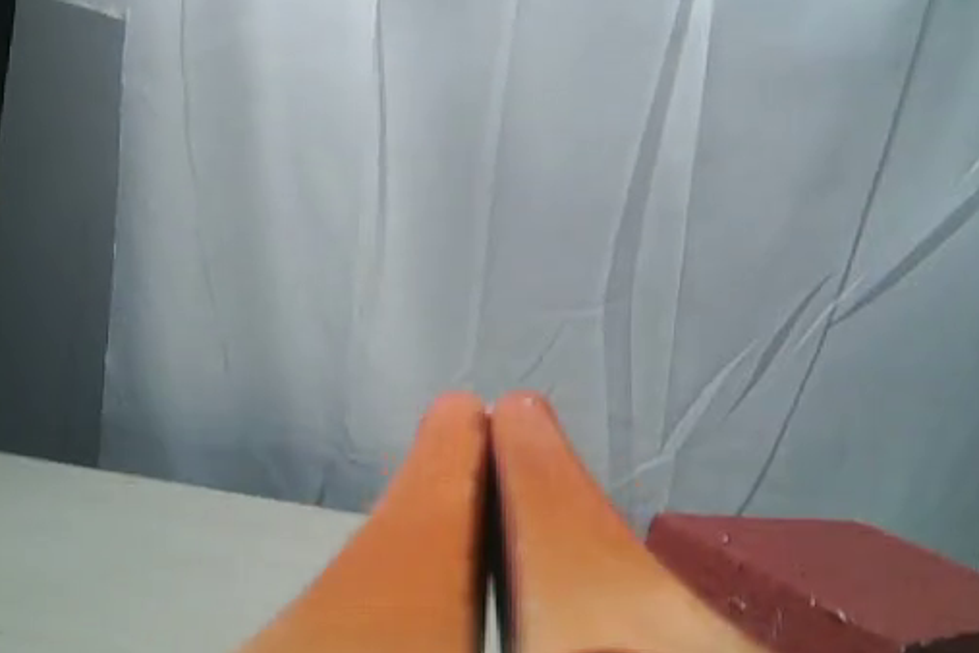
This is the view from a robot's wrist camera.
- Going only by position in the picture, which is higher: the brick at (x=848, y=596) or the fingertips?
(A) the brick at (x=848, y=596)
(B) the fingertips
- B
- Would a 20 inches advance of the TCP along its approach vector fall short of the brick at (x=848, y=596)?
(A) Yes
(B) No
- B
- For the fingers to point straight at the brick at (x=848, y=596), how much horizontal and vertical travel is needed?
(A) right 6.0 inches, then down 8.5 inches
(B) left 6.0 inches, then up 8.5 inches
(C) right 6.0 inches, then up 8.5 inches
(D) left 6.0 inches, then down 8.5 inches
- A
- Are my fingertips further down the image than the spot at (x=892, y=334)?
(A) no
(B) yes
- B
